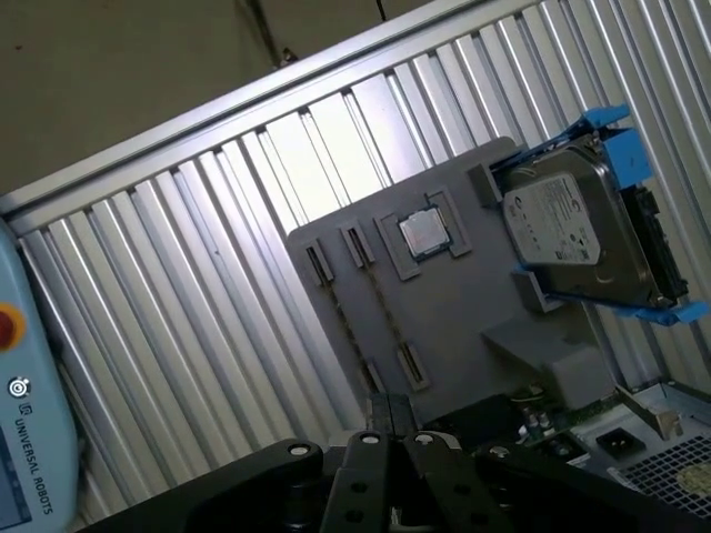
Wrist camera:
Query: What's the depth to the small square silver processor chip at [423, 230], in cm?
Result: 35.4 cm.
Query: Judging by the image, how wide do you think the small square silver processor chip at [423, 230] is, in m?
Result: 0.033 m.
